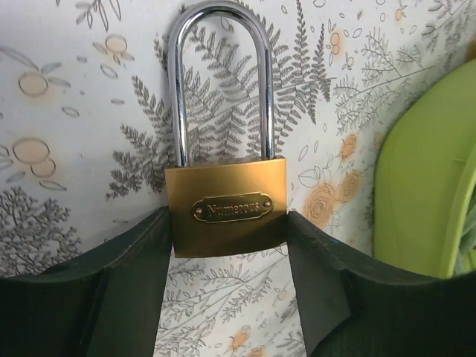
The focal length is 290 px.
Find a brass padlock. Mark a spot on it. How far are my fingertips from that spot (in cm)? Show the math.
Where the fingertips would meet: pixel (229, 216), depth ≈ 14.9 cm
Brass padlock: pixel (228, 204), depth ≈ 13.6 cm
Ahead = object depth − fingertip depth = 13.6 − 14.9 = -1.3 cm
Right of the fingertips ≈ 0.0 cm
Down from the fingertips ≈ -0.7 cm
Straight-line distance = √(ahead² + right² + down²) = √((-1.3)² + 0.0² + (-0.7)²) = 1.5 cm
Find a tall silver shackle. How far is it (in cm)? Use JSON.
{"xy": [242, 15], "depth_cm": 12.3}
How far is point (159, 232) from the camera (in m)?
0.122
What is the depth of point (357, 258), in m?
0.085
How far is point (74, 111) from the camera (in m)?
0.112
